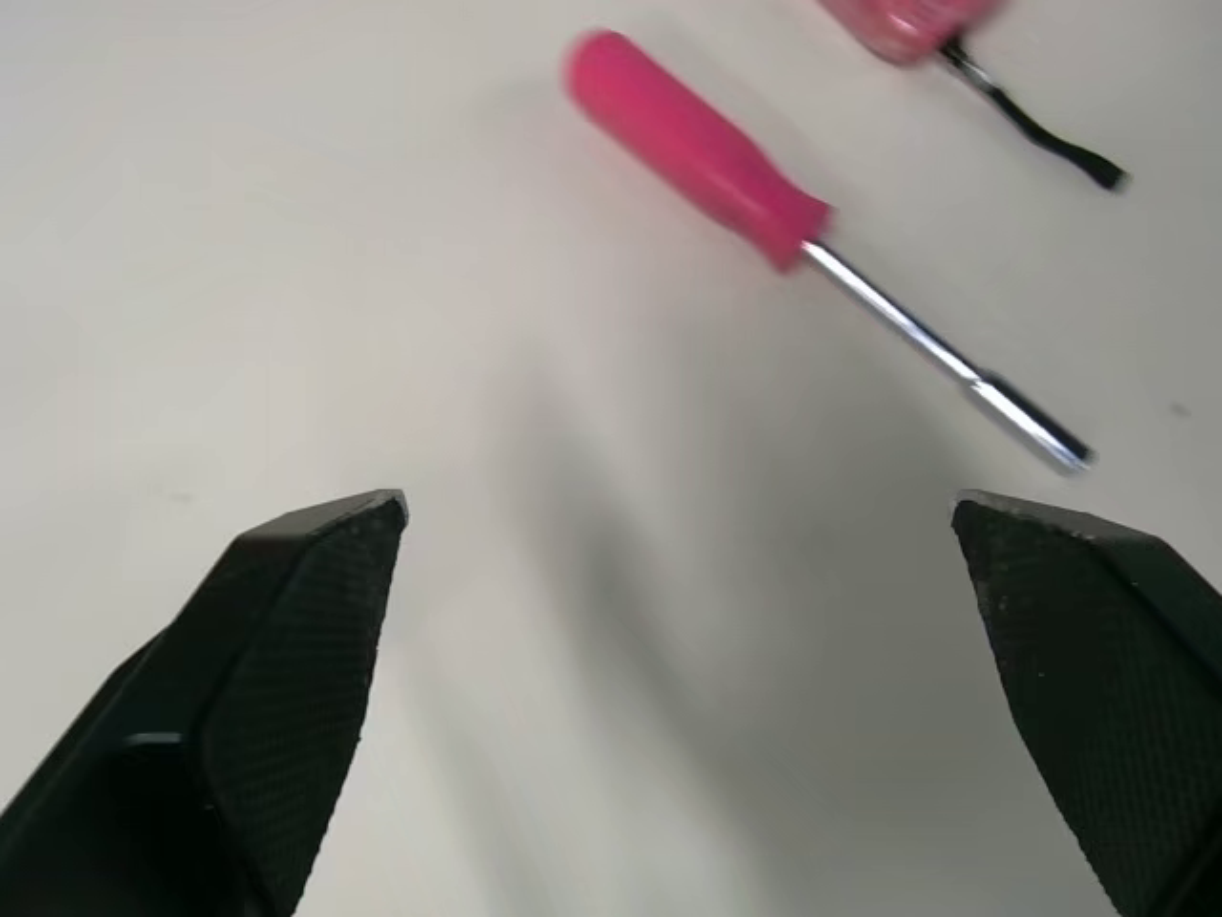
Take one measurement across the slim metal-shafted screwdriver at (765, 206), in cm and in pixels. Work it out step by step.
True size: about 16.9 cm
Endpoints: (575, 49), (1083, 469)
Apparent size = sqrt((1083 - 575)^2 + (469 - 49)^2) = 659 px
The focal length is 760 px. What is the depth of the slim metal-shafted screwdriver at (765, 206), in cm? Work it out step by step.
Depth = focal length * true size / apparent size = 760 * 16.9 / 659 = 19.5 cm
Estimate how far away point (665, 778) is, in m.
0.16
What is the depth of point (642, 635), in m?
0.17
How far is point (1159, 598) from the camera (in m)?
0.06
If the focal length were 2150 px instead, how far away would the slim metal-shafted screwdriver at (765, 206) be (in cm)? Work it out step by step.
Depth = focal length * true size / apparent size = 2150 * 16.9 / 659 = 55.1 cm
